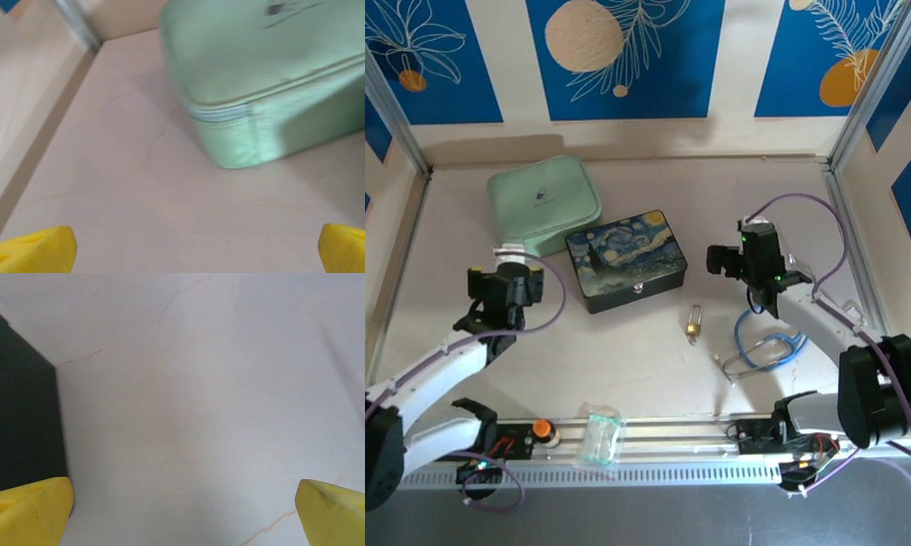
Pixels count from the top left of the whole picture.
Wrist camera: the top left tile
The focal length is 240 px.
<question>What is the lateral distance, with direction, from the gripper tips to the green case seen at <272, 80>?</question>
<answer>right: 5.8 cm</answer>
<question>How much do I need to move up or down, in my own frame, to center the gripper on the green case seen at <272, 80>?</question>
<answer>up: 3.5 cm</answer>
<question>How far should the end effector advance along its axis to be level with the green case seen at <272, 80>?</question>
<answer>approximately 12.0 cm</answer>
